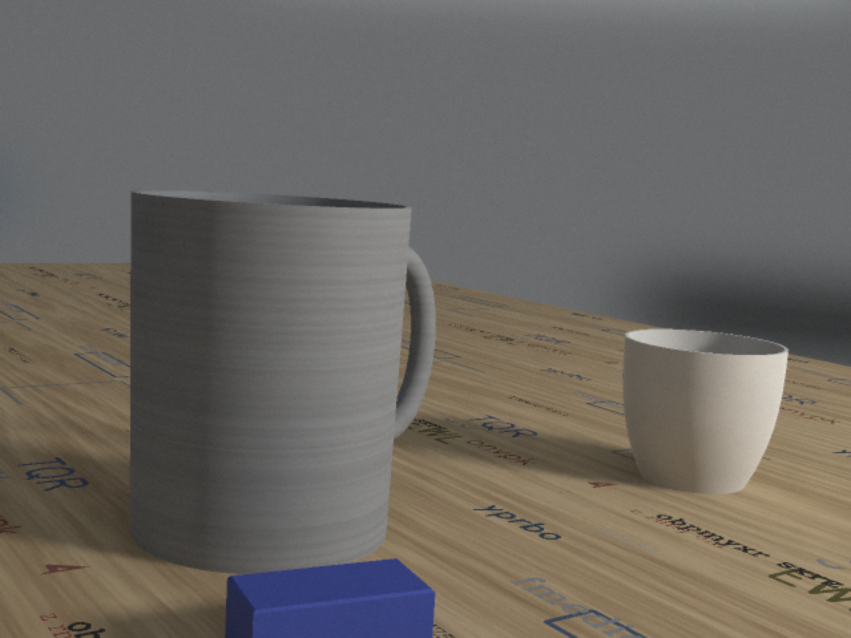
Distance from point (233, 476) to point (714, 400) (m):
0.210
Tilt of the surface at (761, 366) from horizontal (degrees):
90
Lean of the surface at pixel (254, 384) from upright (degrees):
1
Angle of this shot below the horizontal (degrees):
8
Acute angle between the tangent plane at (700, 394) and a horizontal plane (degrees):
87
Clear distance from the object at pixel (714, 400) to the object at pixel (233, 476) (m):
0.092
